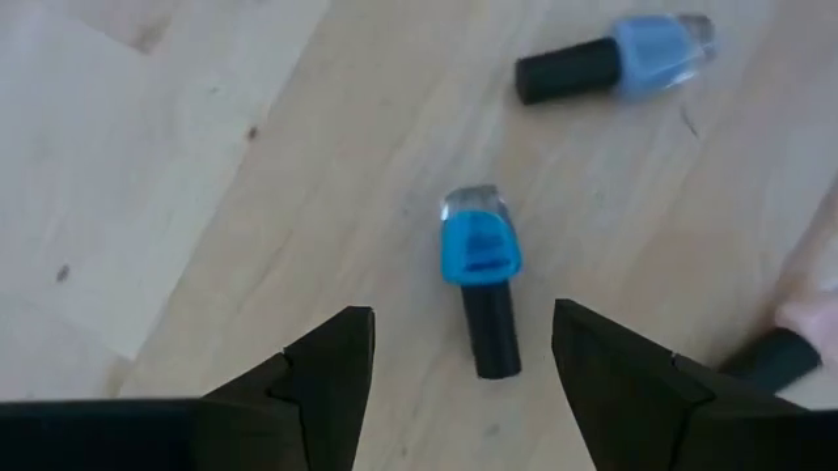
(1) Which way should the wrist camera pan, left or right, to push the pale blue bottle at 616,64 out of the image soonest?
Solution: Left
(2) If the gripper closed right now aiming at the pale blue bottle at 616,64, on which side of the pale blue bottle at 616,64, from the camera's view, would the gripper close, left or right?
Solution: Left
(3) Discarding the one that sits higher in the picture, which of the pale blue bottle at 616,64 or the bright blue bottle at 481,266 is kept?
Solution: The bright blue bottle
